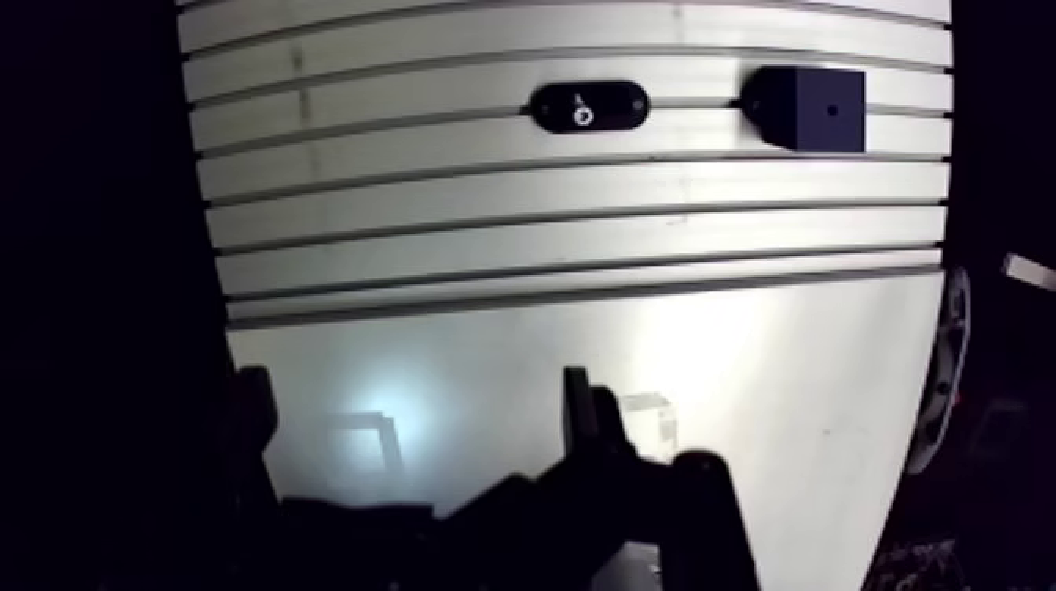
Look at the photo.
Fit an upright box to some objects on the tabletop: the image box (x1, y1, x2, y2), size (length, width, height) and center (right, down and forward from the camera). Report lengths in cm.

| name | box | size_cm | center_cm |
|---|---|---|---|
| black oval plate | [528, 80, 651, 134] | [10.5, 4.4, 4.3] | [5.5, -16.4, 49.9] |

